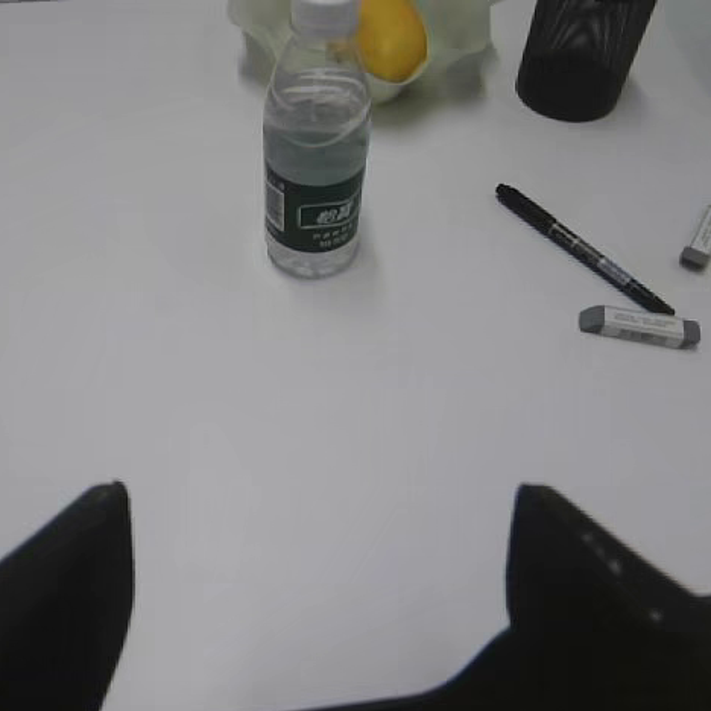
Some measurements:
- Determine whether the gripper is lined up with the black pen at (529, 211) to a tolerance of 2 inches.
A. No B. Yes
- A
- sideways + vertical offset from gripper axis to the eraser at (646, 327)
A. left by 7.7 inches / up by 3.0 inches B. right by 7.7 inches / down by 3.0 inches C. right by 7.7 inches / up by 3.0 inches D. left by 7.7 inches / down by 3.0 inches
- B
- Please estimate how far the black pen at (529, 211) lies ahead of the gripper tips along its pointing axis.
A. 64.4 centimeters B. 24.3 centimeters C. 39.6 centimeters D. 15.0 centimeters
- C
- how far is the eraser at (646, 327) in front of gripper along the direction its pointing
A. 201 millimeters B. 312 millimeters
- B
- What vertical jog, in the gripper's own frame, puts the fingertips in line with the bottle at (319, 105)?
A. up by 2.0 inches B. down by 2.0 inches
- A
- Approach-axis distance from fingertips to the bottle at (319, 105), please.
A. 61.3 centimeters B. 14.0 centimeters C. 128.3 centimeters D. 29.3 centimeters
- D
